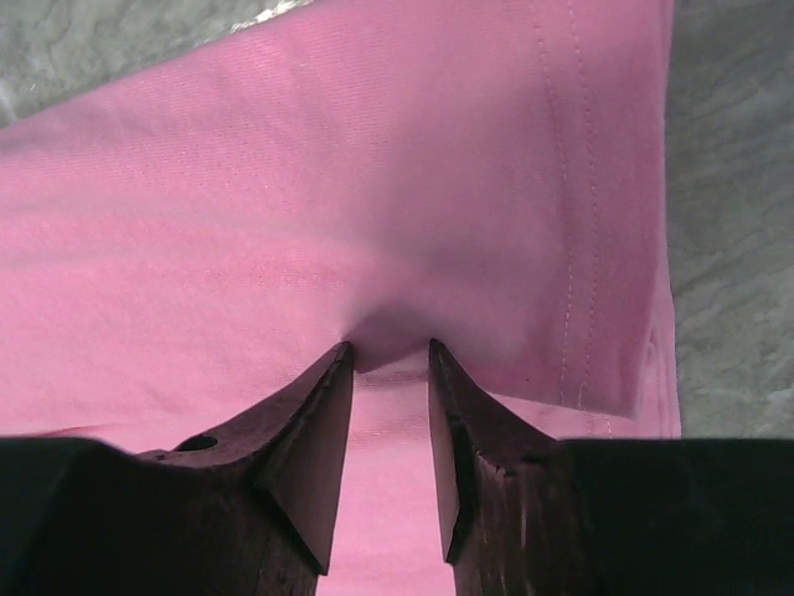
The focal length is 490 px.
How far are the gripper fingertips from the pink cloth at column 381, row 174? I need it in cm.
5.5 cm
